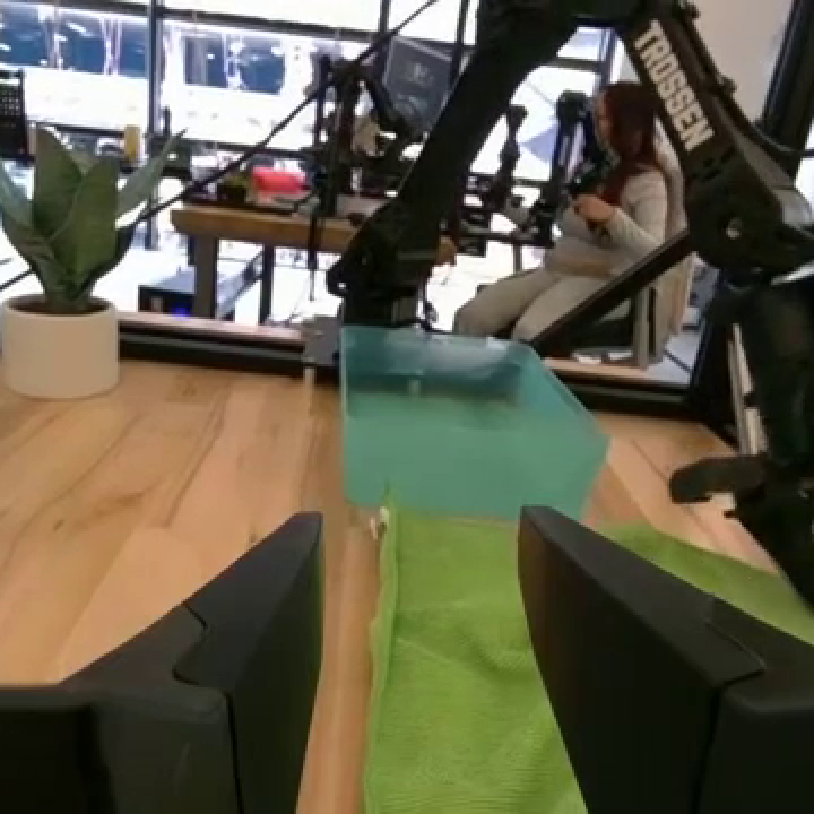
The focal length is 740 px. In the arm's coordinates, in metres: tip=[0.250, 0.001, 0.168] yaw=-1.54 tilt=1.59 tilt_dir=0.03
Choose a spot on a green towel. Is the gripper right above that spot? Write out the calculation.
Green towel: pixel (466, 747)
Spot straight below the gripper: below the picture
Error right in the picture ≈ 0.060 m
Error up in the picture ≈ 0.148 m
Picture right, in the arm's axes = (cos(yaw), sin(yaw)) = (cos(-1.54), sin(-1.54)) = (0.031, -1.000)
Picture up, in the arm's axes = (-sin(yaw), cos(yaw)) = (1.000, 0.031)
Move = error right × picture right + error up × picture up = 0.060 × (0.031, -1.000) + 0.148 × (1.000, 0.031) = (0.150, -0.055) m
Goal = tip + move = (0.250, 0.001) + (0.150, -0.055) = (0.400, -0.054) m
Length of the move = √(0.150² + (-0.055)²) = 0.160 m
Lined up (within 0.02 m)? 0.160 ≥ 0.02, so no
